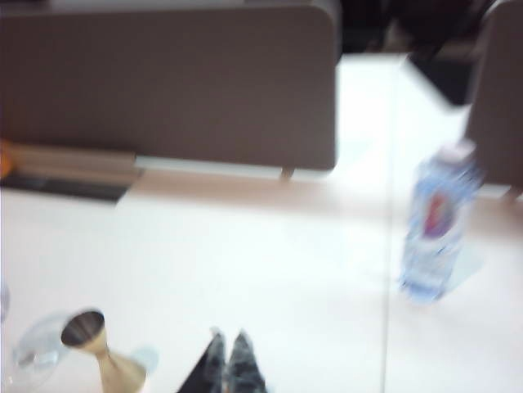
To aim the arm at the jigger at pixel x=102, y=354, jog it 7 in to the left and 11 in down.
The distance between the camera and the jigger at pixel x=102, y=354 comes out to 16 in.
